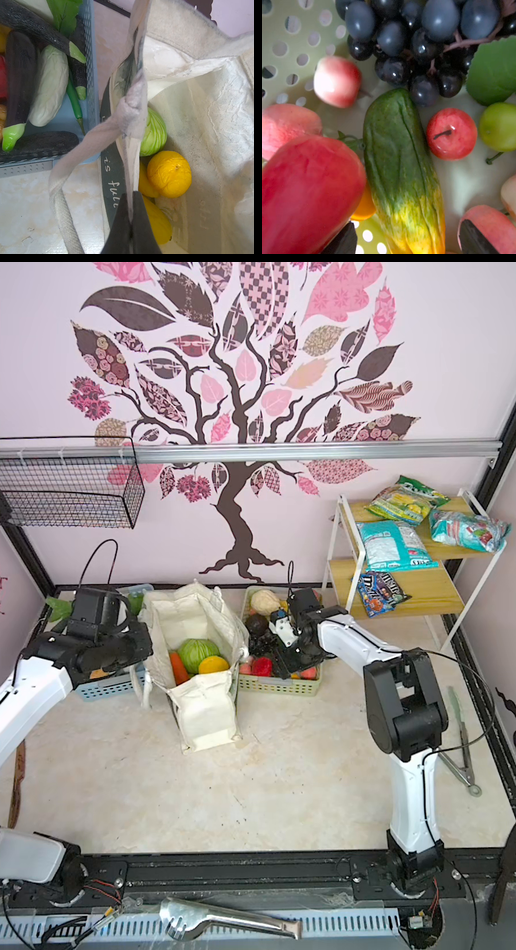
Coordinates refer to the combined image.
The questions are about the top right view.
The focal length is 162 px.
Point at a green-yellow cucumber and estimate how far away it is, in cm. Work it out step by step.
Location: (400, 160)
Edge pixels: (371, 193), (437, 176)
Span in the image = √((437 - 371)² + (193 - 176)²) = 68 px
Actual span ≈ 5.4 cm
Depth = focal length · actual span / span in the image = 162 · 5.4 / 68 = 12.9 cm
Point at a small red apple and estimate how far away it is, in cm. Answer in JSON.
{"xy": [452, 133], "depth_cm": 12.7}
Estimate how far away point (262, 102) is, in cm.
11.9
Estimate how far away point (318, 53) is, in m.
0.122
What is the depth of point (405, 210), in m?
0.119
